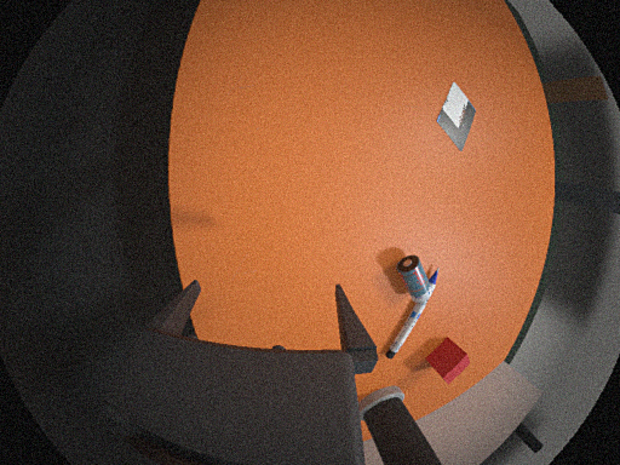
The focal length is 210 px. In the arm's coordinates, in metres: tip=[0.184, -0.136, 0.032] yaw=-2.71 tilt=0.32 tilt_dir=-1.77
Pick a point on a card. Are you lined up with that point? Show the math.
Card: at (457, 116)
Going straight down, the gripper lands at: (264, 255)
Gap right in the picture: about 0.228 m
Gap up in the picture: about 0.157 m
Picture right, in the arm's axes = (cos(yaw), sin(yaw)) = (cos(-2.71), sin(-2.71)) = (-0.908, -0.418)
Picture up, in the arm's axes = (-sin(yaw), cos(yaw)) = (0.418, -0.908)
Move = gap right * picture right + gap up * picture up = 0.228 * (-0.908, -0.418) + 0.157 * (0.418, -0.908) = (-0.141, -0.238) m
Goal = tip + move = (0.184, -0.136) + (-0.141, -0.238) = (0.043, -0.374) m
Distance to move = sqrt((-0.141)^2 + (-0.238)^2) = 0.277 m
Lined up (within 0.02 m)? 0.277 >= 0.02, so no
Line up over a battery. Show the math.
Battery: at (414, 279)
Going straight down, the gripper lands at: (264, 255)
Gap right in the picture: about 0.141 m
Gap up in the picture: about -0.028 m
Picture right, in the arm's axes = (cos(yaw), sin(yaw)) = (cos(-2.71), sin(-2.71)) = (-0.908, -0.418)
Picture up, in the arm's axes = (-sin(yaw), cos(yaw)) = (0.418, -0.908)
Move = gap right * picture right + gap up * picture up = 0.141 * (-0.908, -0.418) + (-0.028) * (0.418, -0.908) = (-0.140, -0.034) m
Goal = tip + move = (0.184, -0.136) + (-0.140, -0.034) = (0.044, -0.170) m
Distance to move = sqrt((-0.140)^2 + (-0.034)^2) = 0.144 m
Lined up before the move (within 0.02 m)? 0.144 >= 0.02, so no
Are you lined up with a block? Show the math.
Block: at (448, 360)
Going straight down, the gripper lands at: (264, 255)
Gap right in the picture: about 0.253 m
Gap up in the picture: about -0.187 m
Picture right, in the arm's axes = (cos(yaw), sin(yaw)) = (cos(-2.71), sin(-2.71)) = (-0.908, -0.418)
Picture up, in the arm's axes = (-sin(yaw), cos(yaw)) = (0.418, -0.908)
Move = gap right * picture right + gap up * picture up = 0.253 * (-0.908, -0.418) + (-0.187) * (0.418, -0.908) = (-0.308, 0.064) m
Goal = tip + move = (0.184, -0.136) + (-0.308, 0.064) = (-0.124, -0.072) m
Distance to move = sqrt((-0.308)^2 + 0.064^2) = 0.315 m
Lined up (within 0.02 m)? 0.315 >= 0.02, so no
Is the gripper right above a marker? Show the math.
Marker: at (409, 321)
Going straight down, the gripper lands at: (264, 255)
Gap right in the picture: about 0.163 m
Gap up in the picture: about -0.097 m
Picture right, in the arm's axes = (cos(yaw), sin(yaw)) = (cos(-2.71), sin(-2.71)) = (-0.908, -0.418)
Picture up, in the arm's axes = (-sin(yaw), cos(yaw)) = (0.418, -0.908)
Move = gap right * picture right + gap up * picture up = 0.163 * (-0.908, -0.418) + (-0.097) * (0.418, -0.908) = (-0.189, 0.020) m
Goal = tip + move = (0.184, -0.136) + (-0.189, 0.020) = (-0.005, -0.116) m
Distance to move = sqrt((-0.189)^2 + 0.020^2) = 0.190 m
Lined up (within 0.02 m)? 0.190 >= 0.02, so no
